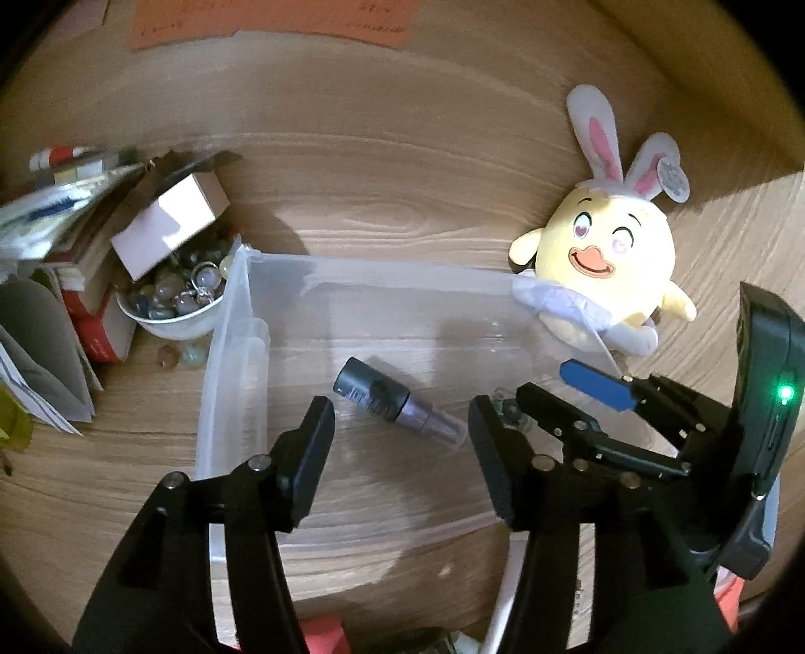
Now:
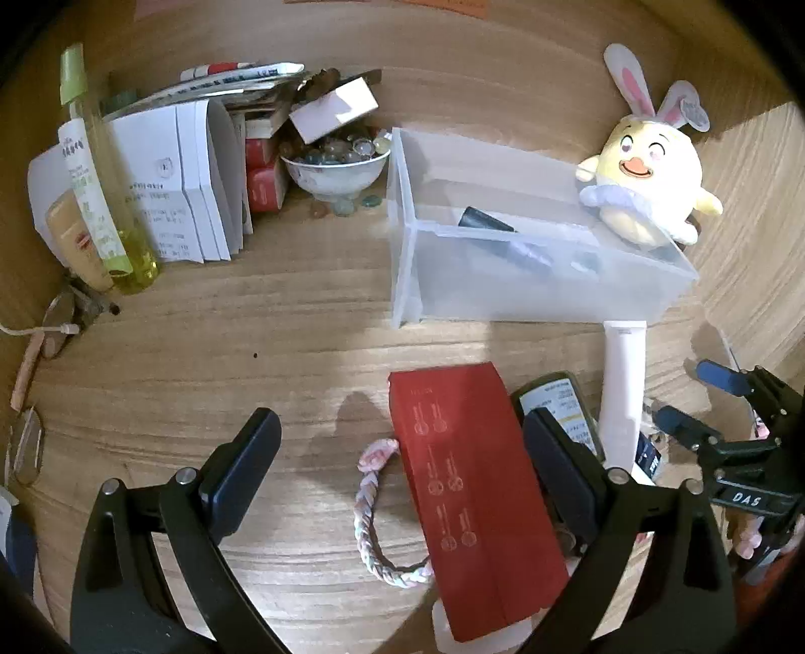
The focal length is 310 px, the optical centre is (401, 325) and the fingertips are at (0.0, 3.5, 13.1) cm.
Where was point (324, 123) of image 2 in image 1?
[150, 250]
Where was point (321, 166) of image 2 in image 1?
[149, 321]
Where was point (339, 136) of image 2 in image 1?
[177, 261]
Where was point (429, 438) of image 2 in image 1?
out of view
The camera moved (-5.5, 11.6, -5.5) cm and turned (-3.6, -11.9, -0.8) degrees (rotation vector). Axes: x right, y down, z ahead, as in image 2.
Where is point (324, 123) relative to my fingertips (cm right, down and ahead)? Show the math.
Same point in image 1: (150, 250)
Lens distortion: too large to triangulate
Depth by eye ≈ 21.8 cm
Right of the camera ≈ -6.6 cm
Down from the camera ≈ -17.3 cm
From the fingertips = (right, down, depth) − fingertips = (-6.6, -17.3, 21.8) − (0.0, 3.5, 13.1) = (-6.6, -20.8, 8.7) cm
Between the fingers? no
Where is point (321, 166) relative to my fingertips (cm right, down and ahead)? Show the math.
Same point in image 1: (149, 321)
Lens distortion: too large to triangulate
Depth by eye ≈ 22.4 cm
Right of the camera ≈ -6.6 cm
Down from the camera ≈ -13.0 cm
From the fingertips = (right, down, depth) − fingertips = (-6.6, -13.0, 22.4) − (0.0, 3.5, 13.1) = (-6.6, -16.5, 9.3) cm
Between the fingers? no
